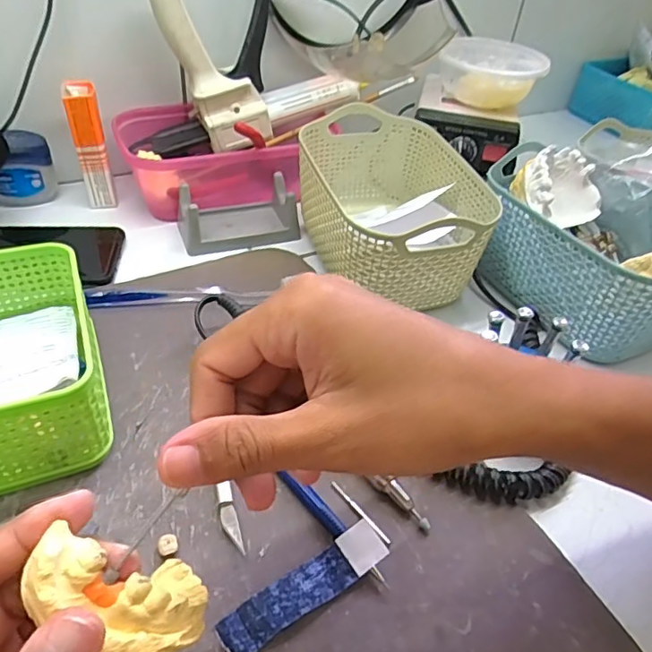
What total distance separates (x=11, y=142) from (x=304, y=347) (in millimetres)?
391

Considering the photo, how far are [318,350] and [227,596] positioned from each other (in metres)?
0.143

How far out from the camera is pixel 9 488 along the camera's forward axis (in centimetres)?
28.0

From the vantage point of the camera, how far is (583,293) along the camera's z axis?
364mm

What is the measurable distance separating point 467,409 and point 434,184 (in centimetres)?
32.8

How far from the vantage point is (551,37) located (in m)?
0.873

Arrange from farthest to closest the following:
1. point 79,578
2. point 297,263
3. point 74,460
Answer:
point 297,263
point 74,460
point 79,578

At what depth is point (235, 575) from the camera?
262 millimetres

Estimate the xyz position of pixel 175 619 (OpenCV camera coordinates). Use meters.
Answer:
(-0.050, 0.096, 0.182)

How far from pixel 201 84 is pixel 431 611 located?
1.402ft

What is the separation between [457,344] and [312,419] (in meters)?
0.054

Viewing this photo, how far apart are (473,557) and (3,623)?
20.5cm

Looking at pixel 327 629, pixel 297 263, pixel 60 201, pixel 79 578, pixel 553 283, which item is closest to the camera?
pixel 79 578

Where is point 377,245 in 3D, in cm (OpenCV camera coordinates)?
(3.3, -5.1, 35.5)

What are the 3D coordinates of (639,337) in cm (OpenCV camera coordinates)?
(20.6, 0.7, 36.4)

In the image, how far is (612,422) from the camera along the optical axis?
0.190 m

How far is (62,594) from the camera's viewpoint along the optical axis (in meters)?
0.167

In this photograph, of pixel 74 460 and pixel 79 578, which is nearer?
pixel 79 578

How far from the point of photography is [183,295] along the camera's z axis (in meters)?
0.403

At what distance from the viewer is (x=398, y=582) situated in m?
0.265

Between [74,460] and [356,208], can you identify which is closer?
[74,460]

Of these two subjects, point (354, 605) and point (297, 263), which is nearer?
point (354, 605)

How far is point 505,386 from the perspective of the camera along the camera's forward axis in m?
0.183
